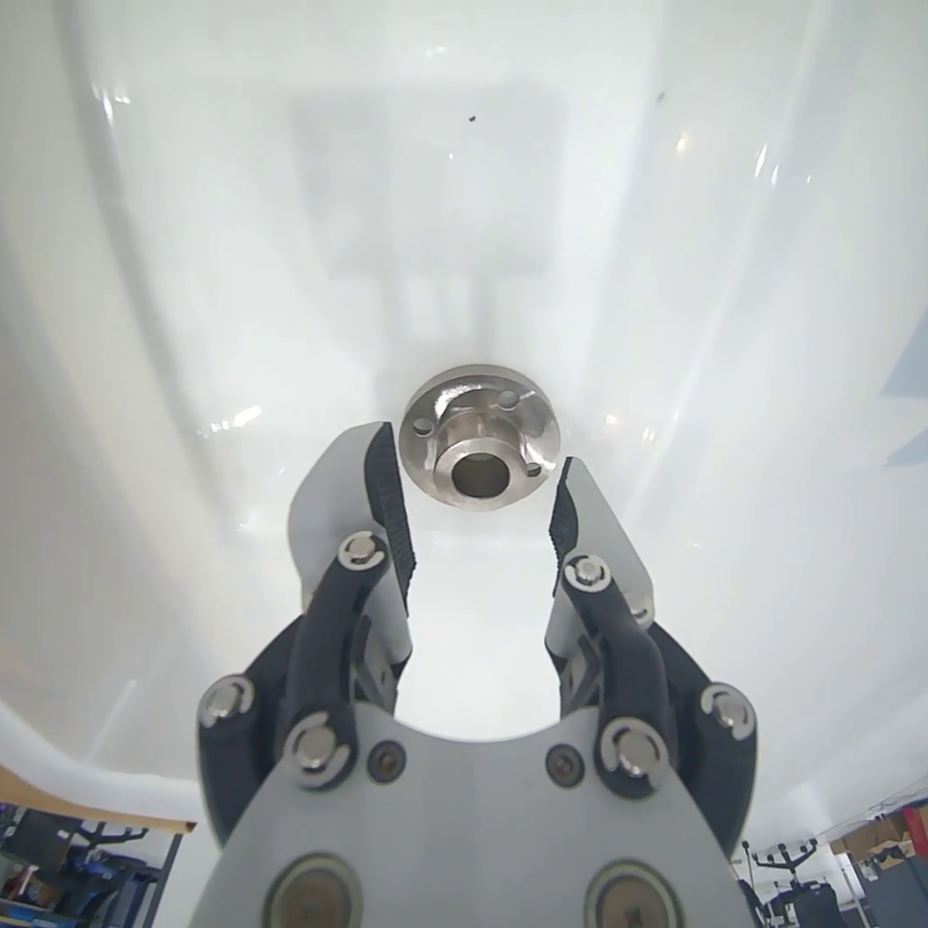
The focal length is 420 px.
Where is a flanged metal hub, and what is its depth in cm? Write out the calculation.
Location: (481, 438)
Endpoints: (479, 365), (479, 511)
Span in pixels = 511 - 365 = 146 px
True span ~ 4.7 cm
Distance from the camera = focal length * true span / span in pixels = 420 * 4.7 / 146 = 13.5 cm
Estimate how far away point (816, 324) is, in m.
0.131
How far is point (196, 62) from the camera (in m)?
0.090
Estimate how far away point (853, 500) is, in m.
0.182
